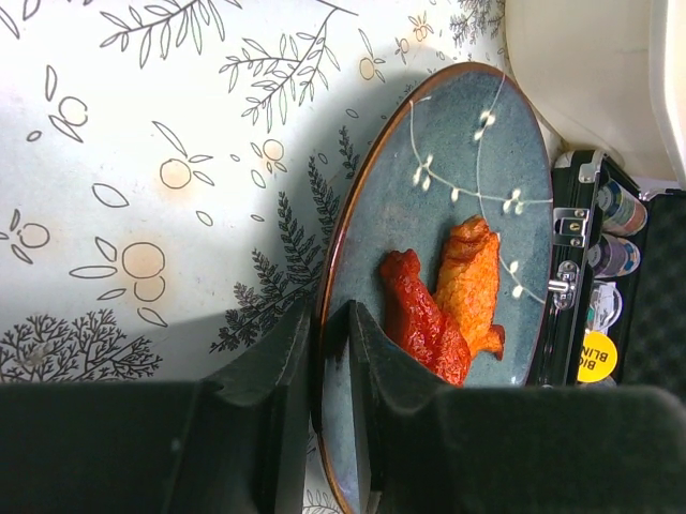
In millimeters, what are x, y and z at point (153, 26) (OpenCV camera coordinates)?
(-44, -57, 101)

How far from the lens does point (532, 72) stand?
0.23 m

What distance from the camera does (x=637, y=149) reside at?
0.28 meters

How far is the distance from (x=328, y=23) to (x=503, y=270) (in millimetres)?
175

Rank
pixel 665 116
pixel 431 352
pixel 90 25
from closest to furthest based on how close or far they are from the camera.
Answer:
1. pixel 90 25
2. pixel 431 352
3. pixel 665 116

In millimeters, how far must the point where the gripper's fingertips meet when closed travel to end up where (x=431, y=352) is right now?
46

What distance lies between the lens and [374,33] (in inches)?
6.24

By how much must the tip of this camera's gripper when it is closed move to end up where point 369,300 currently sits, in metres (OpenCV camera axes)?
(0.014, -0.003, 0.010)

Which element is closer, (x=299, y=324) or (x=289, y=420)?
(x=289, y=420)

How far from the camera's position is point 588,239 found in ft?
1.00

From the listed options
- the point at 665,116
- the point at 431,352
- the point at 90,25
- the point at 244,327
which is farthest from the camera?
the point at 665,116

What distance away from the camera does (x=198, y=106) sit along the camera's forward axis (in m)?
0.11

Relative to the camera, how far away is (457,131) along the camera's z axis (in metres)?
0.18

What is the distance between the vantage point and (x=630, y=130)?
0.25 meters

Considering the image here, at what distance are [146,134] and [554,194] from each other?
0.31m

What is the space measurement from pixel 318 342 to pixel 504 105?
148 mm

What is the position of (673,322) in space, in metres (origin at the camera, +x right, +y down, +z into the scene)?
(0.366, 0.067, 0.448)

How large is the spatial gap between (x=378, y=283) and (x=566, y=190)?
0.743 feet

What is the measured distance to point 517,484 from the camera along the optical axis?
0.03 m

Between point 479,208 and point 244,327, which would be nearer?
point 244,327

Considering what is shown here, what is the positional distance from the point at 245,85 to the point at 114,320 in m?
0.07

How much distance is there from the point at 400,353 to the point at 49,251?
0.267ft

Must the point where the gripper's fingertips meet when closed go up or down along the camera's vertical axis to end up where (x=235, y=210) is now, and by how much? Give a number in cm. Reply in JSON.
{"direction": "up", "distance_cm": 3.3}

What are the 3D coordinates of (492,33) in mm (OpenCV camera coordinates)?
(86, -124, 227)

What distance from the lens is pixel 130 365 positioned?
0.356 feet

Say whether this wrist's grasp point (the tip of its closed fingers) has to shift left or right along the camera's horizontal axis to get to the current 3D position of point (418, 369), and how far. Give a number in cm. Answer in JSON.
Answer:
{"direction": "right", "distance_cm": 1.9}

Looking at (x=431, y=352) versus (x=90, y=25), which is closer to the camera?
(x=90, y=25)
